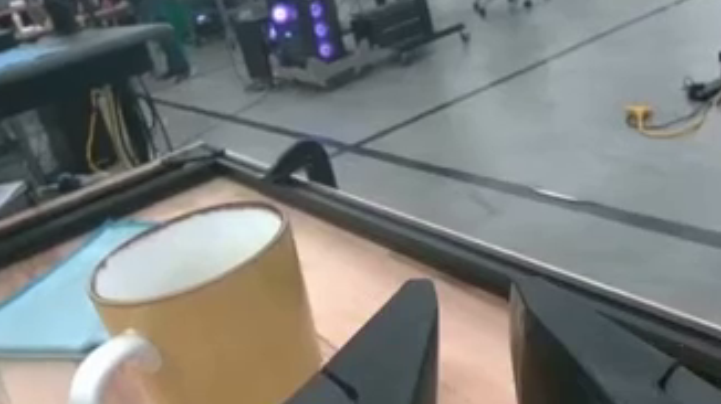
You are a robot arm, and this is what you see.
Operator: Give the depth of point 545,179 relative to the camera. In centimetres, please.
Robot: ~260 cm
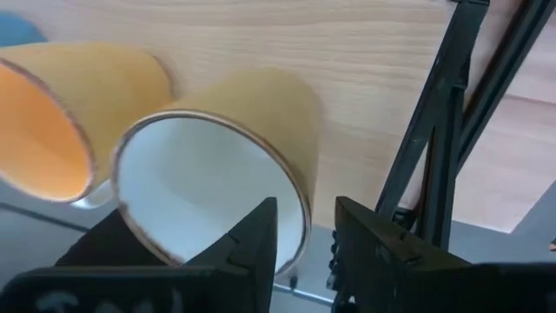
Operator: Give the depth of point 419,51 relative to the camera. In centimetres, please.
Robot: ~18 cm
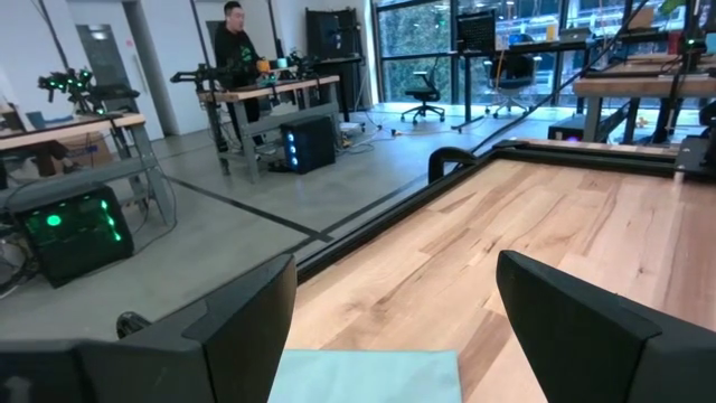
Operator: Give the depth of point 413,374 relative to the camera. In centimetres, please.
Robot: ~29 cm
